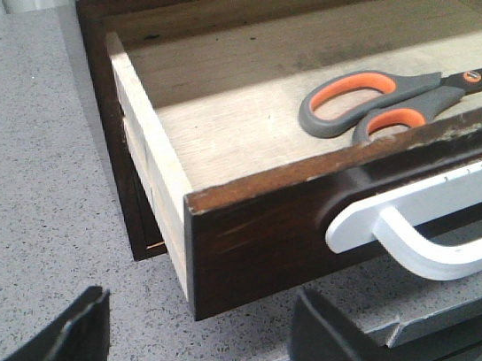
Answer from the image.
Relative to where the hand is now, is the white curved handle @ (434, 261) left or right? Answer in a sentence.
To center on the white curved handle @ (434, 261), the arm must translate right.
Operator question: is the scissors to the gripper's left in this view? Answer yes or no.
No
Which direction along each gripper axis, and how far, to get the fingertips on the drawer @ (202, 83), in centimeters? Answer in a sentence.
Measured from the fingertips in the end effector's frame, the drawer @ (202, 83) lies 0.4 centimetres to the right, 3.8 centimetres up and 21.2 centimetres forward.
